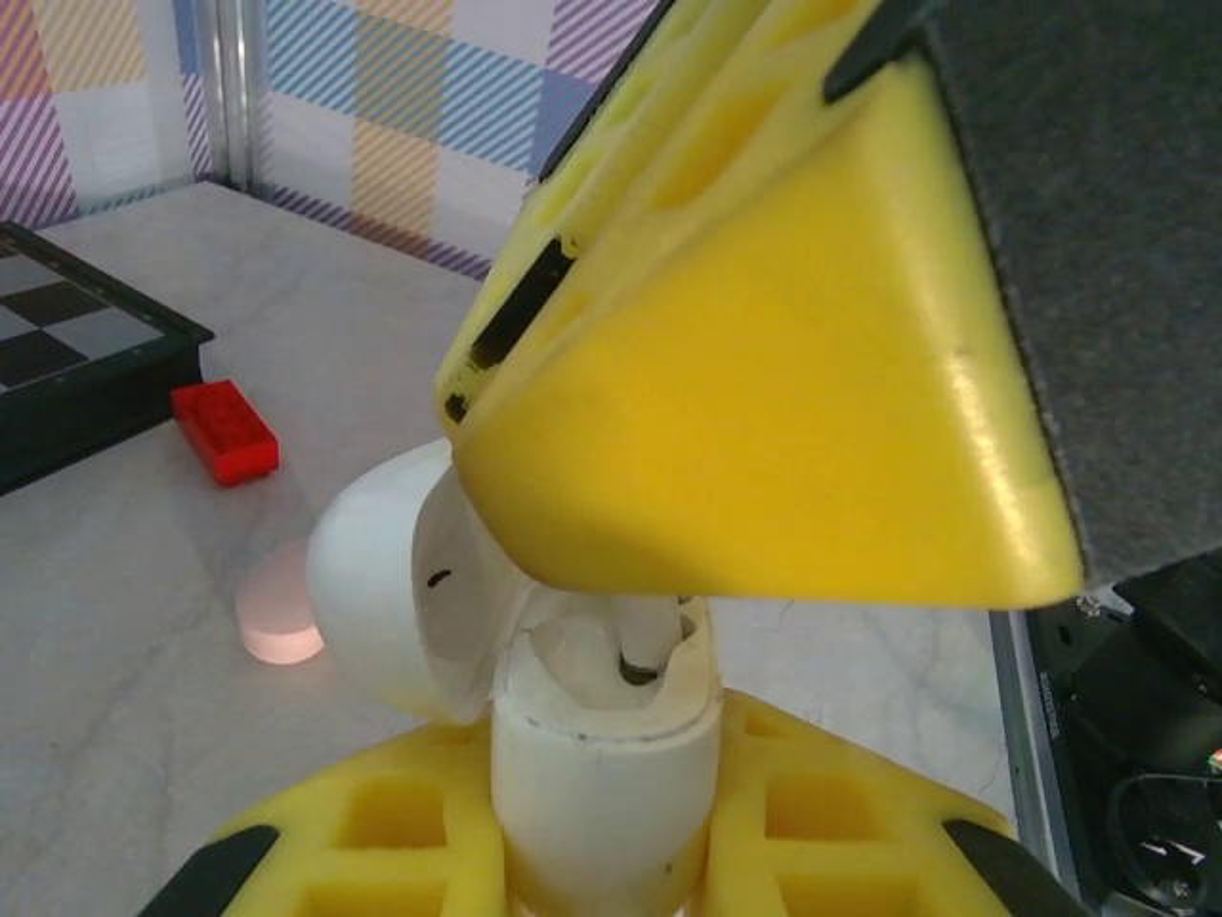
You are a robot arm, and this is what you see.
Which half of the photo, left or right, would you crop off to get rid of the red brick at <226, 428>?
=> left
To tow the red brick at <226, 428> toward the nearer side edge of the picture, do you pull it left?
=> yes
